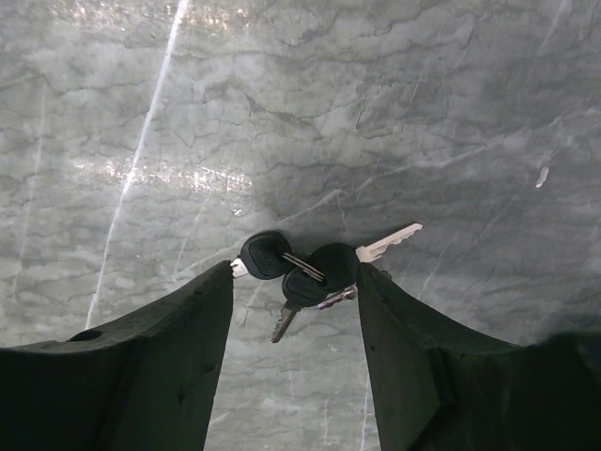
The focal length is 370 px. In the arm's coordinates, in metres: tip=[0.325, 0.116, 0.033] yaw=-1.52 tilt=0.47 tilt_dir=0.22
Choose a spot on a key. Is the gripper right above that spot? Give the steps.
Key: at (261, 260)
Going straight down, the gripper lands at: (300, 244)
Gap right in the picture ≈ -0.017 m
Gap up in the picture ≈ -0.005 m
Picture right, in the arm's axes = (cos(yaw), sin(yaw)) = (cos(-1.52), sin(-1.52)) = (0.051, -0.999)
Picture up, in the arm's axes = (-sin(yaw), cos(yaw)) = (0.999, 0.051)
Move = gap right × picture right + gap up × picture up = -0.017 × (0.051, -0.999) + (-0.005) × (0.999, 0.051) = (-0.006, 0.017) m
Goal = tip + move = (0.325, 0.116) + (-0.006, 0.017) = (0.319, 0.133) m
Length of the move = √((-0.006)² + 0.017²) = 0.018 m
Lined up (within 0.02 m)? 0.018 < 0.02, so yes
